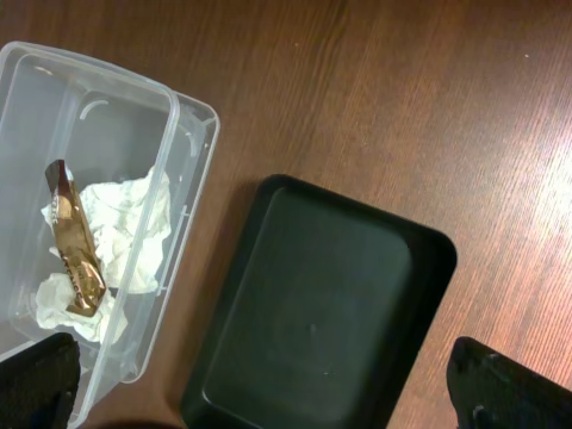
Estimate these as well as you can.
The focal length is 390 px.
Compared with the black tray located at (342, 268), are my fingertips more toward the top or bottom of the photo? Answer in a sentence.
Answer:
The fingertips are closer to the bottom edge than the black tray located at (342, 268).
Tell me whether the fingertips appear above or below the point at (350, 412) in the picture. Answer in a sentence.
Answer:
The fingertips appear above the point at (350, 412) in the picture.
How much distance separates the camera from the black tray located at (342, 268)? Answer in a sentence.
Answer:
Its depth is about 38.4 centimetres.
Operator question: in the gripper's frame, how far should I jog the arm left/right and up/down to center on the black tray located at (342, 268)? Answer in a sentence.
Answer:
You'd move 7.9 centimetres right and 13.8 centimetres down.
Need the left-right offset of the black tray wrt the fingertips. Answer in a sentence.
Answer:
It's 7.9 centimetres right.
